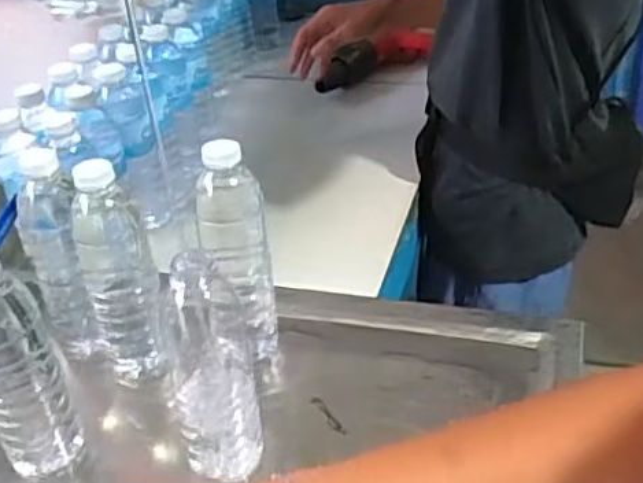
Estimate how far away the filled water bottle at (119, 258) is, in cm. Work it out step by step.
Edges: (84, 159), (150, 382)
Physical size ≈ 19.8 cm
Apparent size = sqrt((150 - 84)^2 + (382 - 159)^2) = 233 px
Focal length ≈ 800 px
Distance = focal length * physical size / apparent size = 800 * 19.8 / 233 = 68.0 cm
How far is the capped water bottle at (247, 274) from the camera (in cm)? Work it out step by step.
Edges: (229, 138), (263, 393)
Physical size ≈ 22.3 cm
Apparent size = sqrt((263 - 229)^2 + (393 - 138)^2) = 257 px
Distance = focal length * physical size / apparent size = 800 * 22.3 / 257 = 69.4 cm
